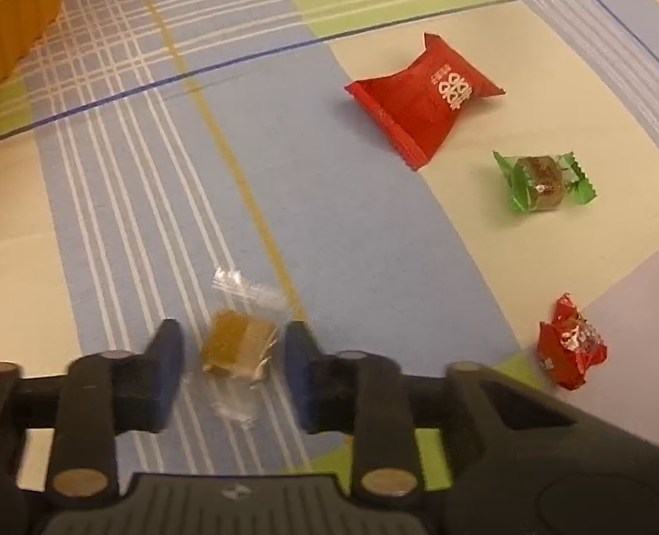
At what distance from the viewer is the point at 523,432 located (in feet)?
0.248

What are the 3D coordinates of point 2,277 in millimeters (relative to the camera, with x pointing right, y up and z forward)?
(-122, -7, 171)

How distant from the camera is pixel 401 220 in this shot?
205 millimetres

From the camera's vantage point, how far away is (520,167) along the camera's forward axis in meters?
0.207

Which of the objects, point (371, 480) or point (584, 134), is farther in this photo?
point (584, 134)

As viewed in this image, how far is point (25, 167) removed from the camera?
194mm

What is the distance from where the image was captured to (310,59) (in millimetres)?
239

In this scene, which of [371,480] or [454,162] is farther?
[454,162]

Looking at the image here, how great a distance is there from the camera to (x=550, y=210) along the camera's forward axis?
215 millimetres

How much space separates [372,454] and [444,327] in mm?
119

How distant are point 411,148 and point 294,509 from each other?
0.178m

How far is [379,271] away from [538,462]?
0.424 feet

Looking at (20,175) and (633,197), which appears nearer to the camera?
(20,175)

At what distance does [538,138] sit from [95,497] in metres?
0.236

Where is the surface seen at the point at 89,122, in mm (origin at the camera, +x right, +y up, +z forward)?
(-105, 63, 208)

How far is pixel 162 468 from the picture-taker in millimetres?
152

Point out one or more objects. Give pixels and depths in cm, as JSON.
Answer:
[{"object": "red packet", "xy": [426, 96], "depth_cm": 21.0}, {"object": "green-wrapped candy", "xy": [541, 181], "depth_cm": 20.4}, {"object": "small red candy", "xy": [569, 341], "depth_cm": 16.7}]

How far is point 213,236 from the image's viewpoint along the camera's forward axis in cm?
19.1
